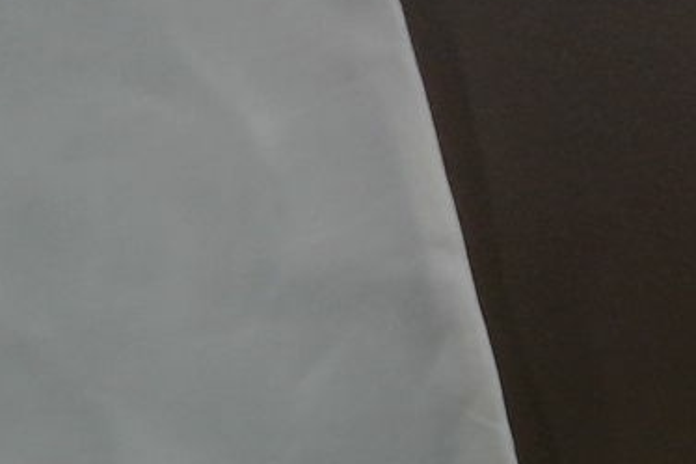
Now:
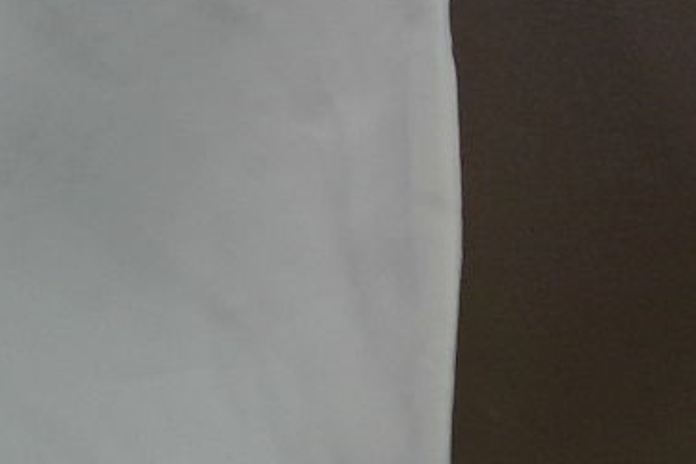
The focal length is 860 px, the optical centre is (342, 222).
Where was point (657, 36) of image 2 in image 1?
[617, 26]
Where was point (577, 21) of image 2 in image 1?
[514, 4]
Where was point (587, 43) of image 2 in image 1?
[526, 33]
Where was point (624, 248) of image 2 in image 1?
[575, 307]
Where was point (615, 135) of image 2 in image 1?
[563, 155]
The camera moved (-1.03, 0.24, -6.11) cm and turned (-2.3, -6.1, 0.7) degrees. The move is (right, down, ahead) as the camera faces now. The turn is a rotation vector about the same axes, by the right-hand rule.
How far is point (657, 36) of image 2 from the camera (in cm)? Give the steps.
Same point in image 1: (617, 26)
Lens distortion: small
Corrected for the turn = (617, 26) rotated by (2.3, 6.1, -0.7) degrees = (723, -24)
Shift in x = 723 − 657 = 66 px
Pixels from centre = 723 − 342 = 381 px
Depth = (focal length × move right − pixels from centre × move ahead) / shift = (860 × (-1.03) − 381 × (-6.11)) / 66 = (-885.8 − (-2327.91)) / 66 = 1442.11 / 66 = 21.9 cm
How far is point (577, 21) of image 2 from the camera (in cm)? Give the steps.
Same point in image 1: (514, 4)
Lens distortion: small
Corrected for the turn = (514, 4) rotated by (2.3, 6.1, -0.7) degrees = (611, -43)
Shift in y = -43 − 21 = -64 px
Pixels from centre = -43 − 222 = -265 px
Depth = (focal length × move down − pixels from centre × move ahead) / shift = (860 × 0.24 − (-265) × (-6.11)) / (-64) = (206.4 − 1619.15) / (-64) = -1412.75 / (-64) = 22.1 cm
